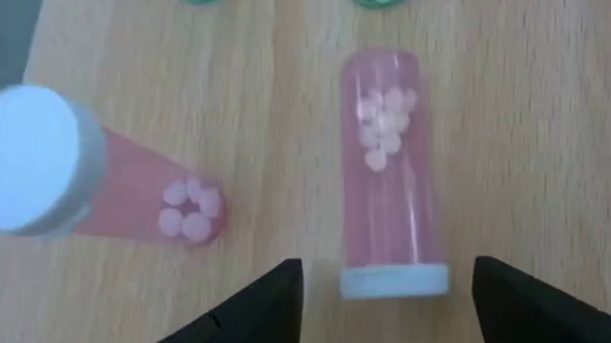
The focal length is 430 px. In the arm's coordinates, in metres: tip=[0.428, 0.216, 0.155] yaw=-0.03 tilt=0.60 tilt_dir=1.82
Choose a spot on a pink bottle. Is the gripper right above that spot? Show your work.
Pink bottle: at (395, 267)
Spot straight below the gripper: (388, 277)
Error right in the picture ~ 0.002 m
Error up in the picture ~ 0.003 m
Picture right, in the arm's axes = (cos(yaw), sin(yaw)) = (cos(-0.03), sin(-0.03)) = (1.000, -0.030)
Picture up, in the arm's axes = (-sin(yaw), cos(yaw)) = (0.030, 1.000)
Move = error right * picture right + error up * picture up = 0.002 * (1.000, -0.030) + 0.003 * (0.030, 1.000) = (0.002, 0.003) m
Target = tip + move = (0.428, 0.216) + (0.002, 0.003) = (0.430, 0.219) m
Distance to move = sqrt(0.002**2 + 0.003**2) = 0.004 m
Lined up (within 0.02 m)? 0.004 < 0.02, so yes
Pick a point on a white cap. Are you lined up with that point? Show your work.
White cap: at (25, 166)
Spot straight below the gripper: (388, 277)
Error right in the picture ~ -0.055 m
Error up in the picture ~ 0.016 m
Picture right, in the arm's axes = (cos(yaw), sin(yaw)) = (cos(-0.03), sin(-0.03)) = (1.000, -0.030)
Picture up, in the arm's axes = (-sin(yaw), cos(yaw)) = (0.030, 1.000)
Move = error right * picture right + error up * picture up = -0.055 * (1.000, -0.030) + 0.016 * (0.030, 1.000) = (-0.055, 0.018) m
Target = tip + move = (0.428, 0.216) + (-0.055, 0.018) = (0.373, 0.234) m
Distance to move = sqrt((-0.055)**2 + 0.018**2) = 0.058 m
Lined up (within 0.02 m)? 0.058 >= 0.02, so no
